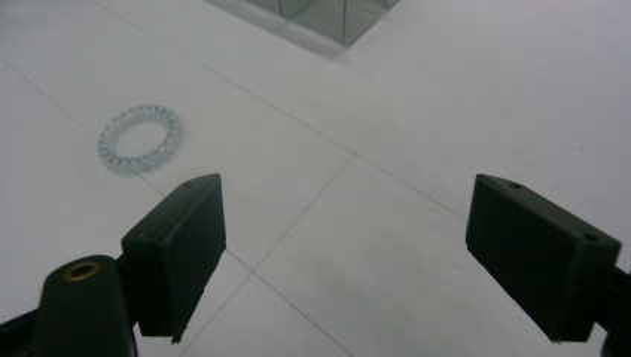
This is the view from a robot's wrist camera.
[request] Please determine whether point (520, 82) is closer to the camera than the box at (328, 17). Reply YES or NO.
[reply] YES
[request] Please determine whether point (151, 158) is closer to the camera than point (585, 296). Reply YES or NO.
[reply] NO
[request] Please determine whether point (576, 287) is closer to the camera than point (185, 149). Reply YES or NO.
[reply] YES
